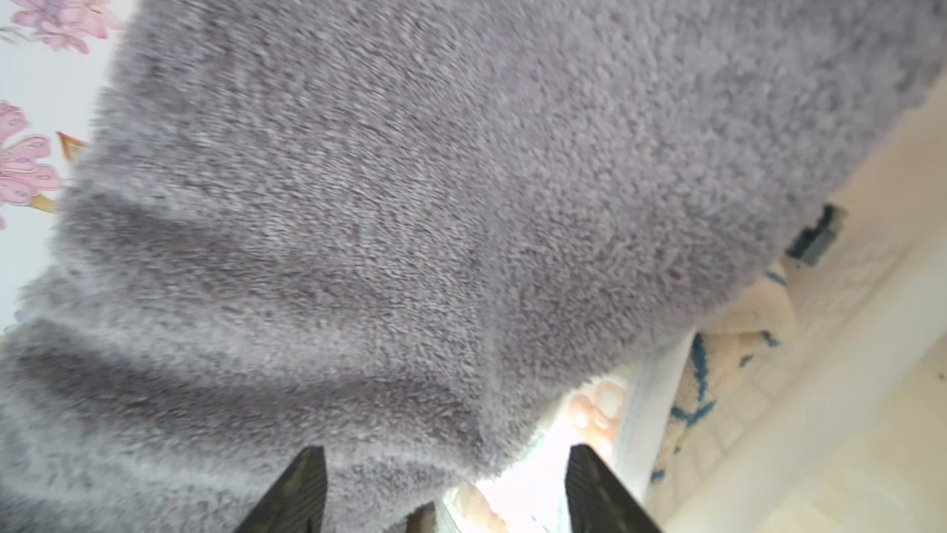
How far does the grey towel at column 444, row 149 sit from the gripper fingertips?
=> My estimate: 8.8 centimeters.
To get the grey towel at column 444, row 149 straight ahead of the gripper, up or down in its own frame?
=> You'd move up.
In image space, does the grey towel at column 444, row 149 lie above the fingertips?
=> Yes.
